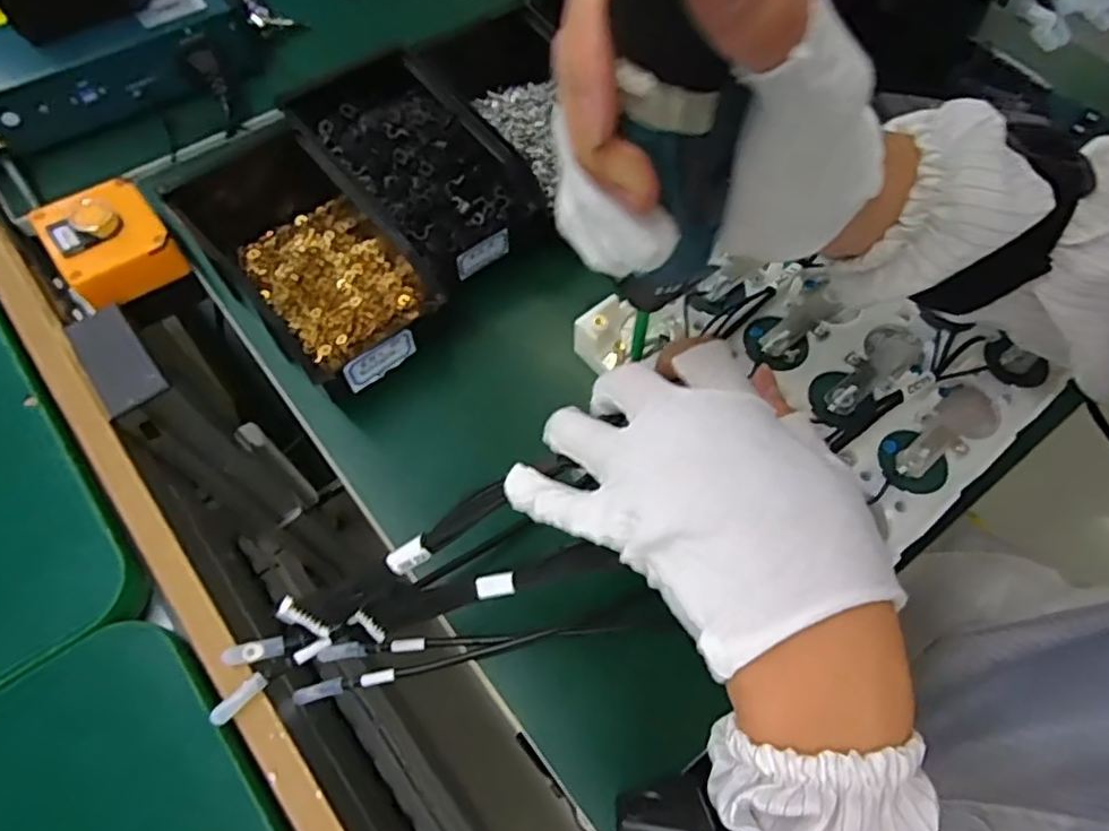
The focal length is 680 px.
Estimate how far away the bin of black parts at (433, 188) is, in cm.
49.7
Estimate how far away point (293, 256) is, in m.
0.44
